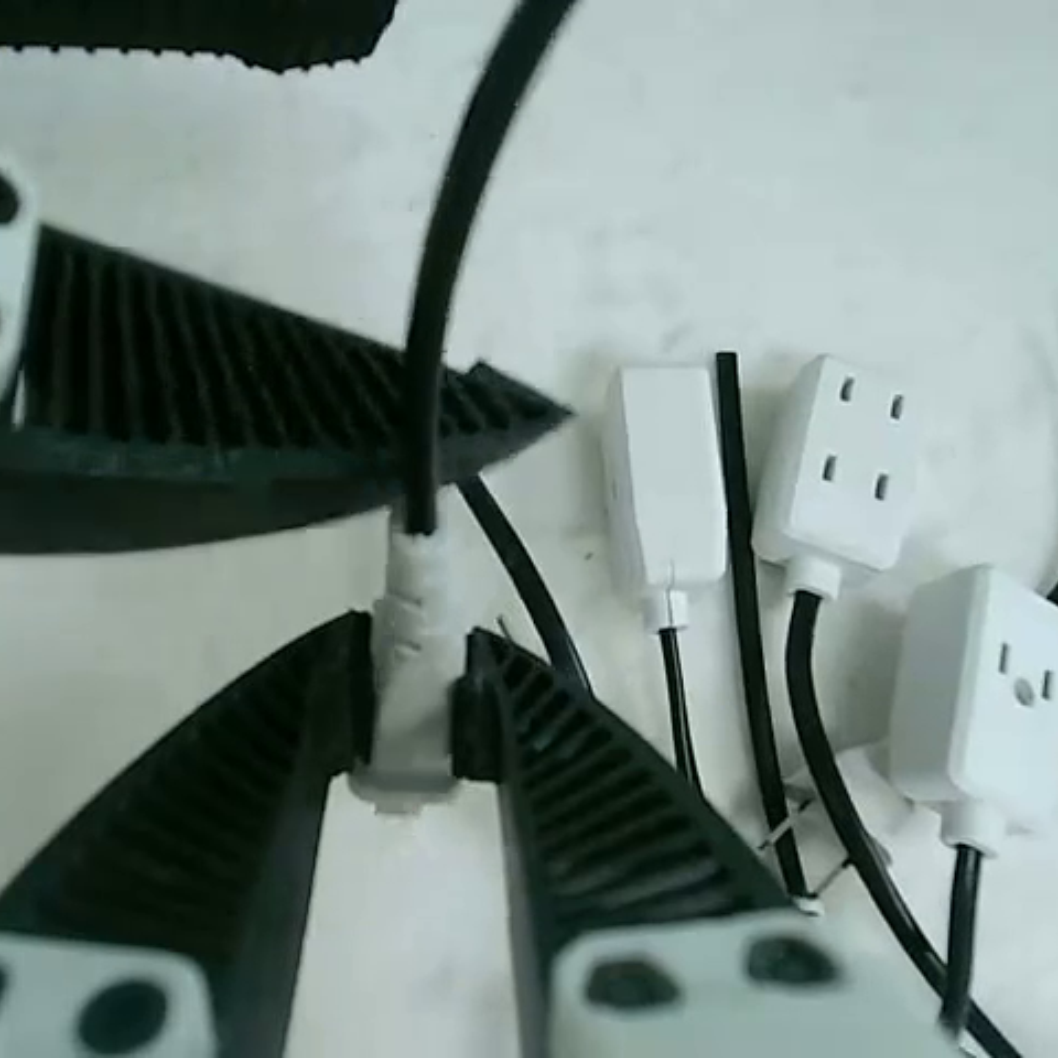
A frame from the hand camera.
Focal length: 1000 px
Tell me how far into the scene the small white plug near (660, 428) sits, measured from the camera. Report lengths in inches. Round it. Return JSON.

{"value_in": 9}

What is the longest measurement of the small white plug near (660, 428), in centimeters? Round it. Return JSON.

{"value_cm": 6}

